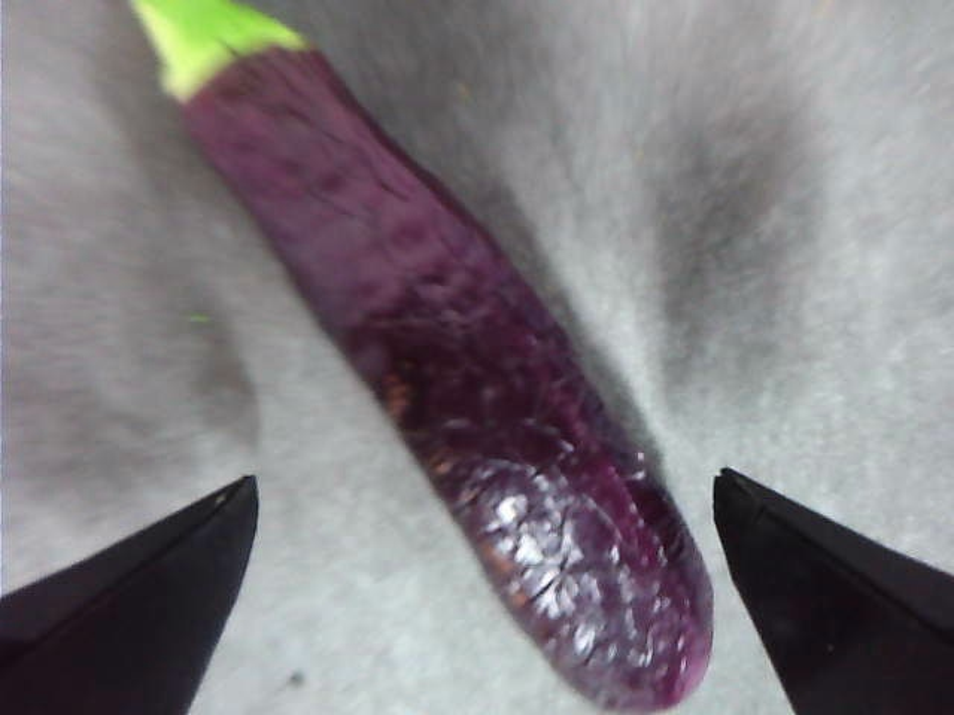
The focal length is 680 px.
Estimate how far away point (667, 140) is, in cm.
15.3
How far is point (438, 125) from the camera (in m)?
0.146
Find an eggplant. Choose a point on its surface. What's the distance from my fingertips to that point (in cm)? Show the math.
Where the fingertips would meet: pixel (487, 495), depth ≈ 13.3 cm
Eggplant: pixel (582, 539), depth ≈ 12.3 cm
Ahead = object depth − fingertip depth = 12.3 − 13.3 = -1.0 cm
Right of the fingertips ≈ 1.7 cm
Down from the fingertips ≈ 0.6 cm
Straight-line distance = √(ahead² + right² + down²) = √((-1.0)² + 1.7² + 0.6²) = 2.1 cm
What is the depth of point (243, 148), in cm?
11.4
